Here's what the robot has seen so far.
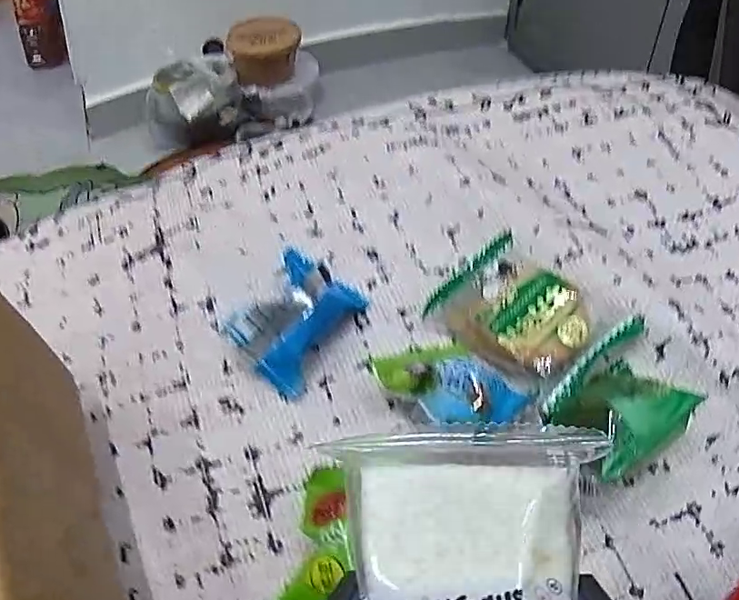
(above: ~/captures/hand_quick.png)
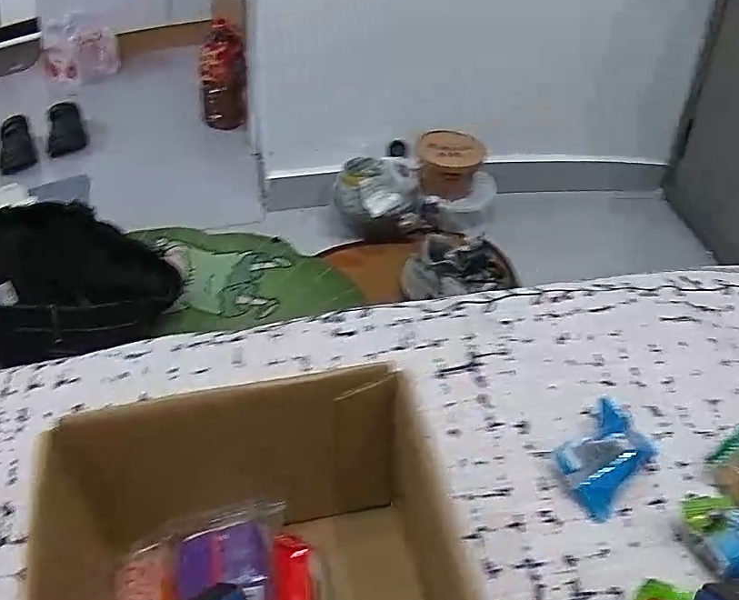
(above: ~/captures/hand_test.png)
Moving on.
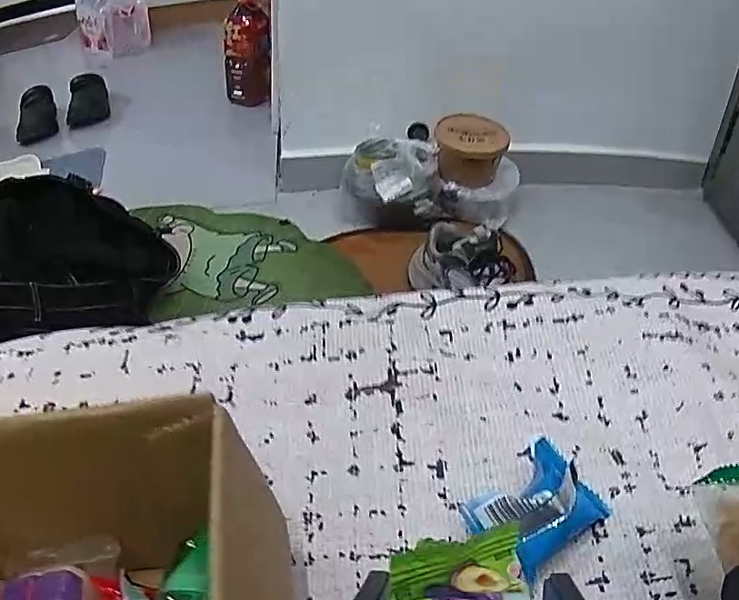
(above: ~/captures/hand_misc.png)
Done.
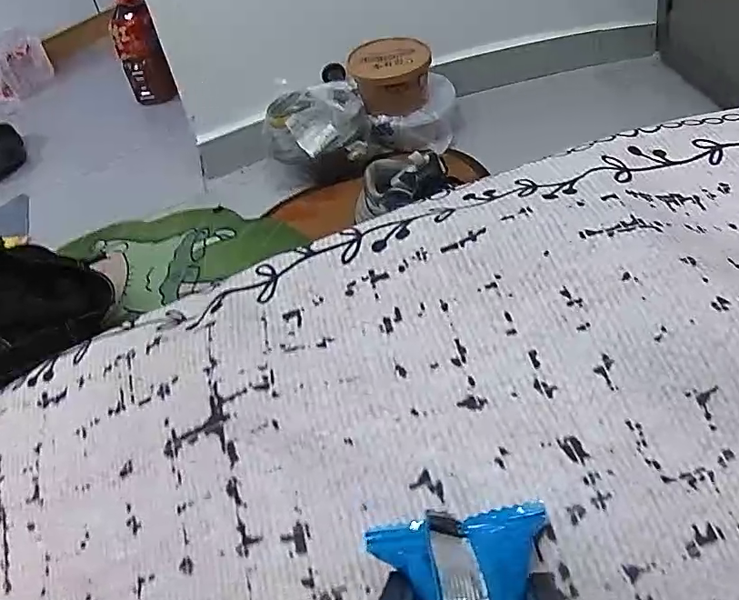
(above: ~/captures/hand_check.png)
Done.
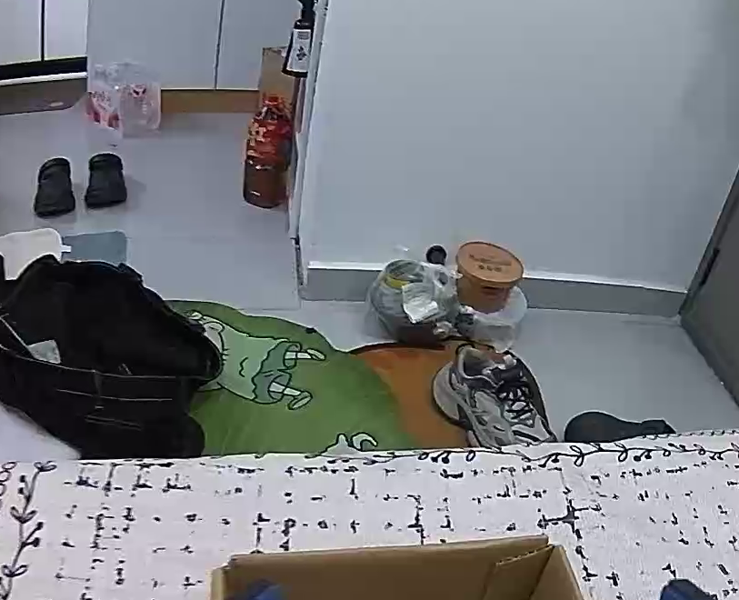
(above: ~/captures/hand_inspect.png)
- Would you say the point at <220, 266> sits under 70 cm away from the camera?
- no
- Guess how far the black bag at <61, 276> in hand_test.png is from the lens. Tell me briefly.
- Somewhere near 95.8 cm.
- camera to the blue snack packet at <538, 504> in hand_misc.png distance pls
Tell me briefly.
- The depth is 24.2 cm.
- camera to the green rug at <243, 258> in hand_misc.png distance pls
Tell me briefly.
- The camera is 116.9 cm from the green rug at <243, 258> in hand_misc.png.
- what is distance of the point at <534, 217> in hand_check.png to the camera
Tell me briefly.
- About 23.5 cm.
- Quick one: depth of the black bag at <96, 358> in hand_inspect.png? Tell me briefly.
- About 93.6 cm from the camera.
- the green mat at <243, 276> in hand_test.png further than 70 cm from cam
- yes
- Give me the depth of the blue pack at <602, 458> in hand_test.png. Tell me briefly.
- Around 31.8 cm.
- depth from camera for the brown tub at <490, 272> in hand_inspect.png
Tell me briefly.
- Roughly 130.2 cm.
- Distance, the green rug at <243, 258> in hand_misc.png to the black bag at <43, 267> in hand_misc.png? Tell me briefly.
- My estimate is 37.0 cm.
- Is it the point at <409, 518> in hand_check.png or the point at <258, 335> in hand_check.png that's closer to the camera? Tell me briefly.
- Should be the point at <409, 518> in hand_check.png.
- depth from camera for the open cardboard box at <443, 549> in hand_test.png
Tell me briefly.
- About 23.0 cm from the camera.
